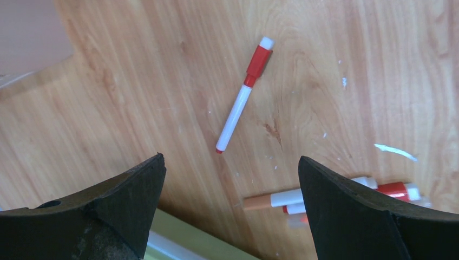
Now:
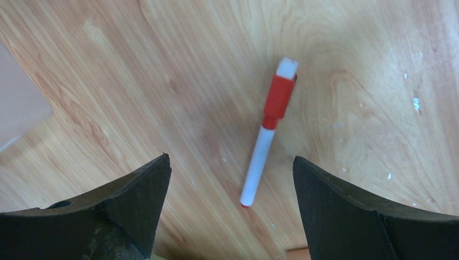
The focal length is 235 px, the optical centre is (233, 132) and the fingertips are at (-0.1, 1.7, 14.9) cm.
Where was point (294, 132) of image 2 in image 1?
[265, 94]
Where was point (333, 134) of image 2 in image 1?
[291, 98]
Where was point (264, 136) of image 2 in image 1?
[243, 91]
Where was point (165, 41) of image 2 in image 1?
[185, 12]
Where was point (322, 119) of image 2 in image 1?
[285, 86]
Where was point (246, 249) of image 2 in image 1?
[211, 196]
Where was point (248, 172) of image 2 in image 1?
[225, 124]
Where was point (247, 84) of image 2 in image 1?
[238, 52]
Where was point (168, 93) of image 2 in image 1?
[178, 52]
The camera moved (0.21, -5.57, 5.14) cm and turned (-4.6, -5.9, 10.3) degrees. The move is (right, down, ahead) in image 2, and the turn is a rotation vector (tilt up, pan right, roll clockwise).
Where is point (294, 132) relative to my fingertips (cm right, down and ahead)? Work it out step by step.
In image 1: (265, 94)
Lens distortion: small
Without the rotation = (265, 94) rotated by (4.6, 5.9, -10.3) degrees = (281, 66)
Shift in y = 66 − 132 = -66 px
Pixels from centre = 66 − 132 = -66 px
Depth = (focal length × move down − pixels from centre × move ahead) / shift = (235 × (-5.57) − (-66) × 5.14) / (-66) = (-1308.95 − (-339.24)) / (-66) = -969.71 / (-66) = 14.7 cm
Right of the camera = (x − centre x) × depth / focal length = (294 − 233) × 14.7 / 235 = 3.8 cm
Down from the camera = (y − centre y) × depth / focal length = (132 − 132) × 14.7 / 235 = 0.0 cm
From the fingertips = (right, down, depth) − fingertips = (3.8, 0.0, 14.7) − (-0.1, 1.7, 14.9) = (3.9, -1.7, -0.2) cm
Between the fingers? maybe
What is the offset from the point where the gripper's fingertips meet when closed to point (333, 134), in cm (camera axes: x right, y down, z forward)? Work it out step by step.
In image 1: (291, 98)
Lens distortion: small
Without the rotation = (291, 98) rotated by (4.6, 5.9, -10.3) degrees = (309, 65)
Shift in y = 65 − 134 = -69 px
Pixels from centre = 65 − 132 = -67 px
Depth = (focal length × move down − pixels from centre × move ahead) / shift = (235 × (-5.57) − (-67) × 5.14) / (-69) = (-1308.95 − (-344.38)) / (-69) = -964.57 / (-69) = 14.0 cm
Right of the camera = (x − centre x) × depth / focal length = (333 − 233) × 14.0 / 235 = 6.0 cm
Down from the camera = (y − centre y) × depth / focal length = (134 − 132) × 14.0 / 235 = 0.1 cm
From the fingertips = (right, down, depth) − fingertips = (6.0, 0.1, 14.0) − (-0.1, 1.7, 14.9) = (6.1, -1.6, -0.9) cm
Between the fingers? no
